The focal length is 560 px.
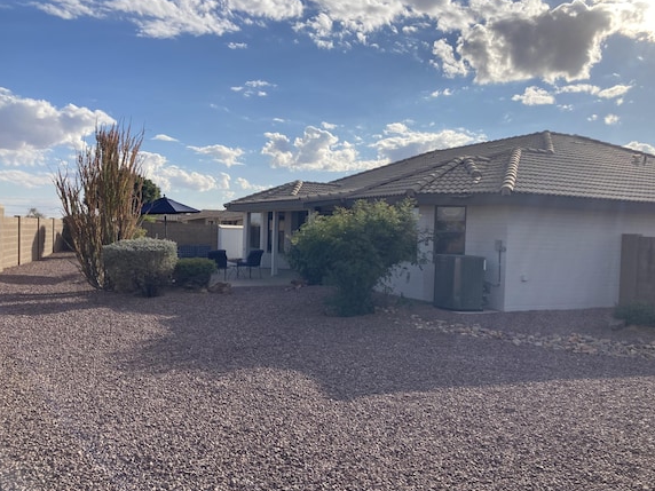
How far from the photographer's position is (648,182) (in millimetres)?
14861

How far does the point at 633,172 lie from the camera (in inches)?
616

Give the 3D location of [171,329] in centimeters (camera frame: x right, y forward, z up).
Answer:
(-263, 948, -141)

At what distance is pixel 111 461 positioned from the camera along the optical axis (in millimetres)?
4176

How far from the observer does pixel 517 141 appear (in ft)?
59.0

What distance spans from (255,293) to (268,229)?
25.6 feet

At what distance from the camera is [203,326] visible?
974 cm

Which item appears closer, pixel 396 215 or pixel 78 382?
pixel 78 382

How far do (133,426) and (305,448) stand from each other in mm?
1558

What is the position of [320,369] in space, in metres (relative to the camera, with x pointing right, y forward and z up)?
(-0.09, 7.09, -1.57)

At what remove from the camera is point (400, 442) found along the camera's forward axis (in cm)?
473

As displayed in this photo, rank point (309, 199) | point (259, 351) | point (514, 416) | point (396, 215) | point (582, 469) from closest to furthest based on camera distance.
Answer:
point (582, 469), point (514, 416), point (259, 351), point (396, 215), point (309, 199)

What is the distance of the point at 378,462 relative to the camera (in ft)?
14.1

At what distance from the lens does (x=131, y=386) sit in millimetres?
6124

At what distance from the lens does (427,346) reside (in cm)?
863

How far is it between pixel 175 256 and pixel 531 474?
10.6m

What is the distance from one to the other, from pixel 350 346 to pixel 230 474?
4.56 meters

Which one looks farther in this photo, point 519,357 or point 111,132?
point 111,132

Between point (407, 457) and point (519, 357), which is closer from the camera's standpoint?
point (407, 457)

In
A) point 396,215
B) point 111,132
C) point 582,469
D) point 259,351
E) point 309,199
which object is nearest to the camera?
point 582,469

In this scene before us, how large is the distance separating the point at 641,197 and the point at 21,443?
1345 cm

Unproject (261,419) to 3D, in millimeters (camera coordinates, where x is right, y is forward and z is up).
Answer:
(-608, 5184, -1611)

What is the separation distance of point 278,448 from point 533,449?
212 centimetres
